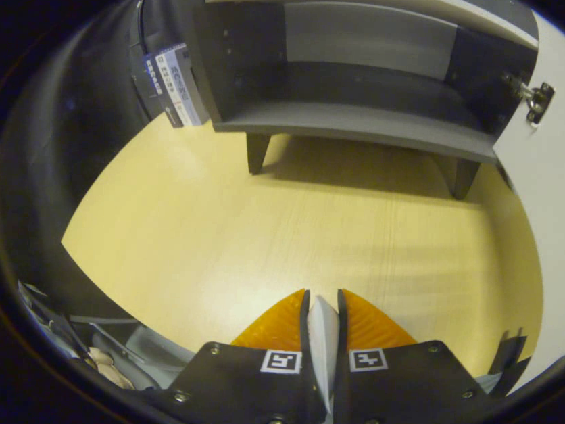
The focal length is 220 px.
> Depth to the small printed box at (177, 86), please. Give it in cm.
38.1 centimetres
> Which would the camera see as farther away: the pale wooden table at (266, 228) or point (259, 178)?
point (259, 178)
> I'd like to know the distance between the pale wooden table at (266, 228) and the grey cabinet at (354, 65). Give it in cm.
39.0 centimetres
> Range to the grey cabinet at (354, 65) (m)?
0.331 metres
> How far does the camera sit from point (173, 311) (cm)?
25.4 centimetres
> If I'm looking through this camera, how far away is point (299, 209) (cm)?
29.8 centimetres
